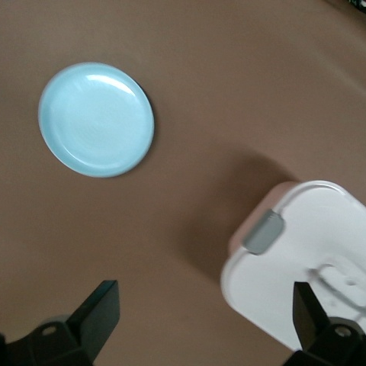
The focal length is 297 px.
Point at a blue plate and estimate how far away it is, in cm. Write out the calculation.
Location: (96, 120)
Edge pixels: (53, 77), (139, 162)
Apparent size = sqrt((139 - 53)^2 + (162 - 77)^2) = 121 px
Actual size ≈ 19.1 cm
Distance = focal length * actual size / apparent size = 297 * 19.1 / 121 = 46.9 cm
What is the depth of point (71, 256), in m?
0.551
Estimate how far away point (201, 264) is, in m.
0.579
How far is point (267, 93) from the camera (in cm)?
52.8
